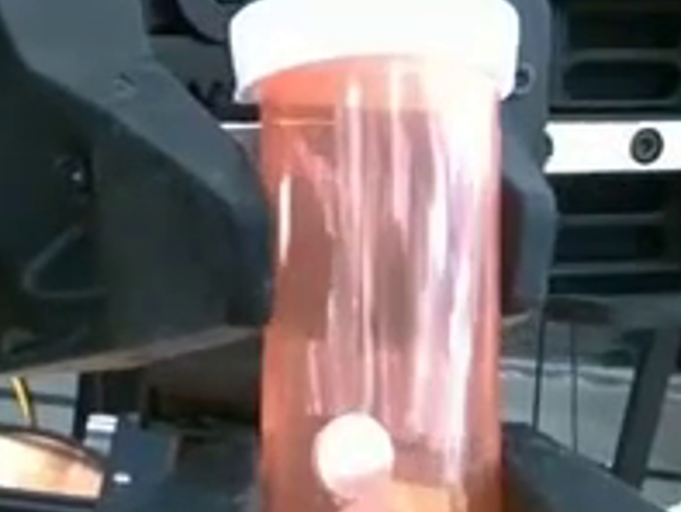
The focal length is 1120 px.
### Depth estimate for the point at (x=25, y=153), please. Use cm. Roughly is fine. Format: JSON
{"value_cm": 15}

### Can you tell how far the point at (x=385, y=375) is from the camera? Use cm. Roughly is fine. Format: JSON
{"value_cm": 10}

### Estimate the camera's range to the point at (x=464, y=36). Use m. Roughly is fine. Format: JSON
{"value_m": 0.10}

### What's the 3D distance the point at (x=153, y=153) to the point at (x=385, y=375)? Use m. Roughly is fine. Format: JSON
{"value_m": 0.04}

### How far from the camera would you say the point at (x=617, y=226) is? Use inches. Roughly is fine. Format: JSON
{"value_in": 7}

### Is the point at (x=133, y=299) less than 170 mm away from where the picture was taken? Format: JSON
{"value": true}

